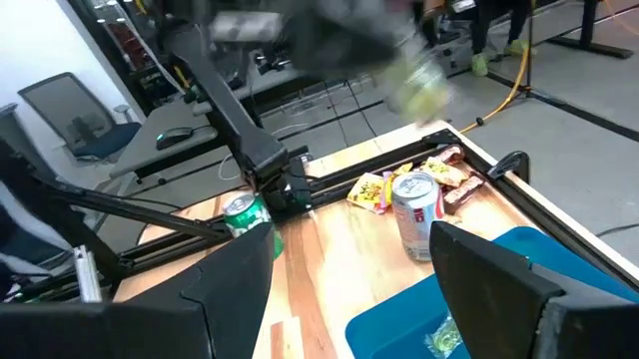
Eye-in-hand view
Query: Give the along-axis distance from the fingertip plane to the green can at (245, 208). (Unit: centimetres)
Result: 35.6 cm ahead.
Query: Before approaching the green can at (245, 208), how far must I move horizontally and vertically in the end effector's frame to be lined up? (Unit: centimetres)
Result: Move the gripper 13.6 cm to the left and 16.2 cm down.
